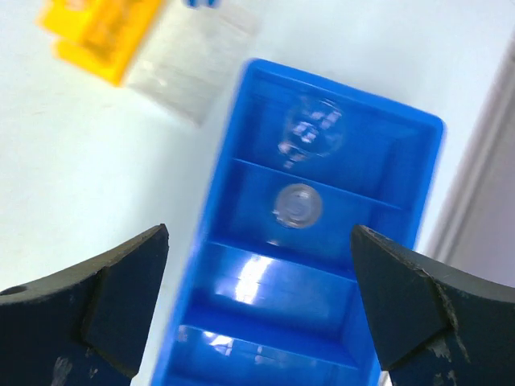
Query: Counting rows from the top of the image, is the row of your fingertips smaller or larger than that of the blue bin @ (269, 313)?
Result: Smaller.
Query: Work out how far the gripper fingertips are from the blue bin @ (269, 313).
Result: Approx. 0.243 meters.
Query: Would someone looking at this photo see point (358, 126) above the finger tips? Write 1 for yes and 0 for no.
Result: 1.
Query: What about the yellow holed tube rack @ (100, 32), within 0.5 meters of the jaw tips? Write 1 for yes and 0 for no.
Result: 1
